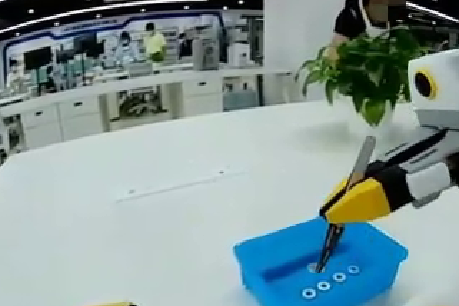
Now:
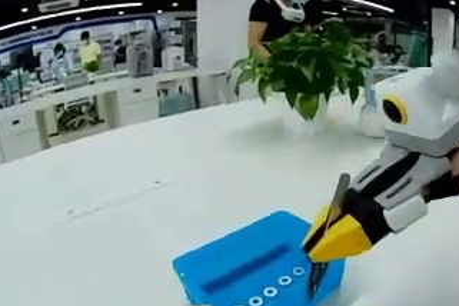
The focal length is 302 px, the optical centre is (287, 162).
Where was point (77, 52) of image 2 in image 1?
[142, 42]
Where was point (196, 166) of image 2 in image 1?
[260, 160]
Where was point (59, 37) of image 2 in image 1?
[124, 27]
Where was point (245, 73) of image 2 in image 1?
[313, 74]
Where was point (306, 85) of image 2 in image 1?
[373, 90]
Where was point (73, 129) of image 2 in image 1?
[135, 116]
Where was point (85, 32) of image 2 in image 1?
[150, 23]
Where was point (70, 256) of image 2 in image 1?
[128, 234]
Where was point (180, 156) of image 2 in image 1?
[245, 149]
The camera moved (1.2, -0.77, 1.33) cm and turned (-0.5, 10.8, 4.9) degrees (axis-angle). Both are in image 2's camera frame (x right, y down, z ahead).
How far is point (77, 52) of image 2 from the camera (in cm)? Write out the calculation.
Match in image 1: (142, 42)
Lens distortion: too large to triangulate
Depth by eye ≈ 403.5 cm
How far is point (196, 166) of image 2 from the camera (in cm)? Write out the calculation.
Match in image 1: (260, 160)
Lens distortion: small
With the camera's turn undone = (260, 160) rotated by (0.5, -10.8, -4.9) degrees = (201, 162)
Disparity in x = 201 - 196 = 5 px, too small to triangulate
Depth by eye ≈ 66.6 cm
